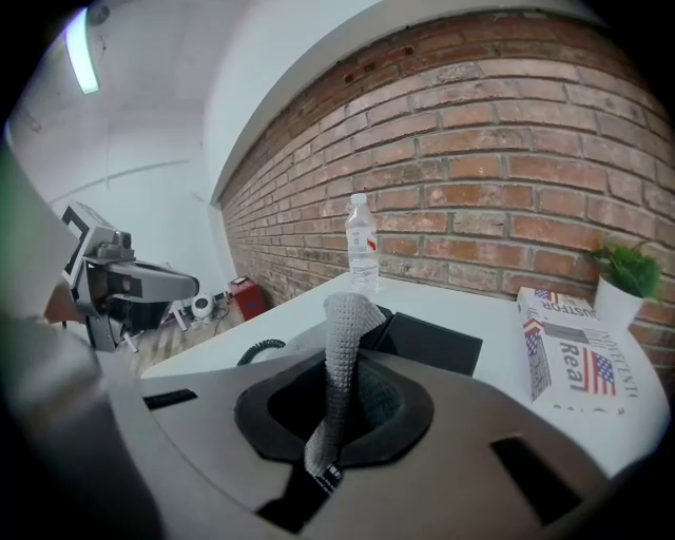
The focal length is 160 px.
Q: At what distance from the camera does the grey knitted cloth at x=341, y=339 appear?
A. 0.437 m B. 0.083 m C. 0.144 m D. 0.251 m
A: B
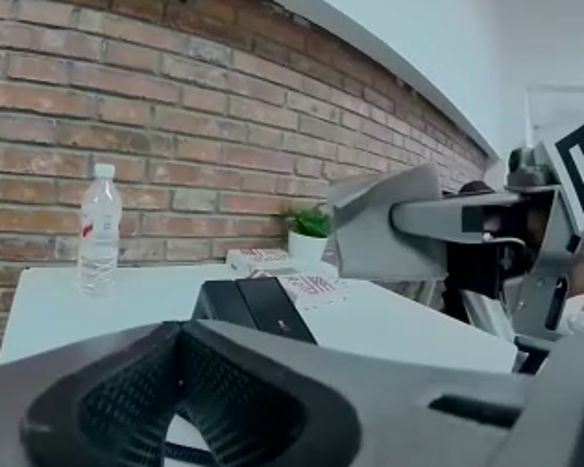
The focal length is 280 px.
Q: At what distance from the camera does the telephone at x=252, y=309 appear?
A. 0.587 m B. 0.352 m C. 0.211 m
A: B
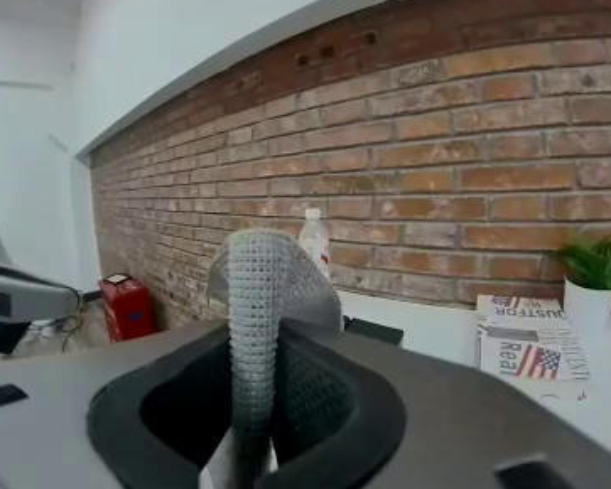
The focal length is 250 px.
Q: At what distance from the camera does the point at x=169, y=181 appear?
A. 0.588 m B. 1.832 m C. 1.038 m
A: C
